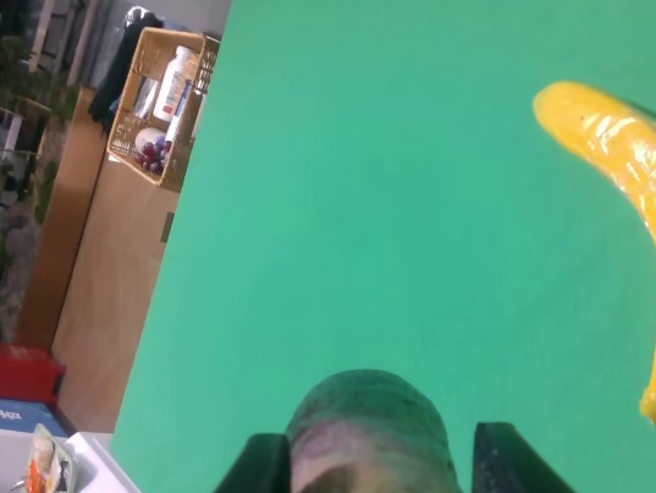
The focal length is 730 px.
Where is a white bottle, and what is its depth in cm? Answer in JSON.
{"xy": [167, 103], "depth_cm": 108.7}
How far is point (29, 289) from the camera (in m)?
2.611
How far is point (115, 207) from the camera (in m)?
2.346
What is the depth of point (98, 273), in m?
2.313
